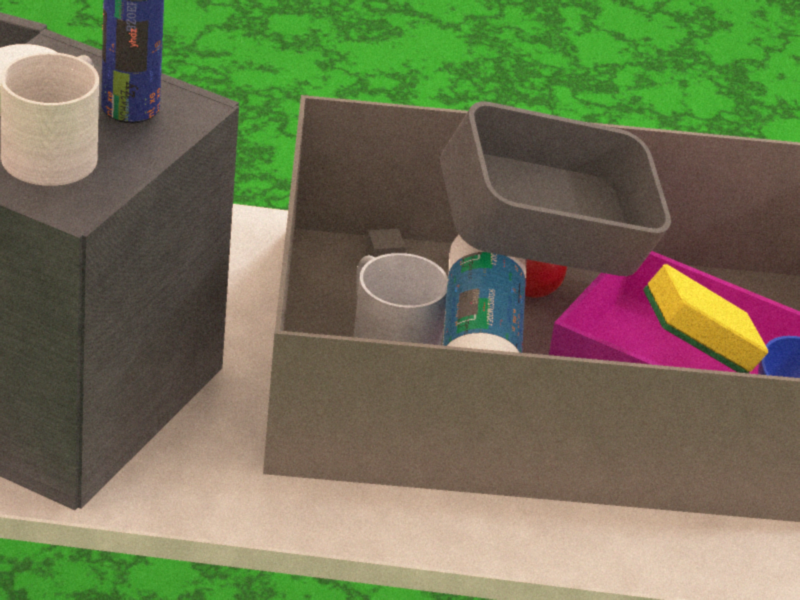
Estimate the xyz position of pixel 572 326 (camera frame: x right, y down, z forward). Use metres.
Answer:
(0.174, 0.027, 2.414)

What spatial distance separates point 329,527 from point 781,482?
42.7 cm

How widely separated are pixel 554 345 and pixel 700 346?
19.0 cm

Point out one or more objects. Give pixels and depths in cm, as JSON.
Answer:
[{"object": "mug", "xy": [400, 299], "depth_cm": 241.7}]

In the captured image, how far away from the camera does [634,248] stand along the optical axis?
7.679 feet

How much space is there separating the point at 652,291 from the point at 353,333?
13.14 inches

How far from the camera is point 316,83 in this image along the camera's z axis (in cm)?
402.3

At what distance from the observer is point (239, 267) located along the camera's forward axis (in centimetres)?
251.3

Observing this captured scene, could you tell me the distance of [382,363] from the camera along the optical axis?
217.5cm

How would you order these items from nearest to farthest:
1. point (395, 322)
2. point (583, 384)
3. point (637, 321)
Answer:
point (583, 384), point (395, 322), point (637, 321)

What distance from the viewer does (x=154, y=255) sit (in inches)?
84.39

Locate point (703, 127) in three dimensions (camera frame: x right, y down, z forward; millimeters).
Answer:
(511, -290, 4028)

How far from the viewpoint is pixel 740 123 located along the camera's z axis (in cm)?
404.9

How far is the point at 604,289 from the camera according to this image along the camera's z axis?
2.46 metres

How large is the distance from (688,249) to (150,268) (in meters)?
0.69

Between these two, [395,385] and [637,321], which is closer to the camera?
[395,385]

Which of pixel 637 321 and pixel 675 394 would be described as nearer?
pixel 675 394

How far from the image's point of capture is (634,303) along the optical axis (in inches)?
99.17
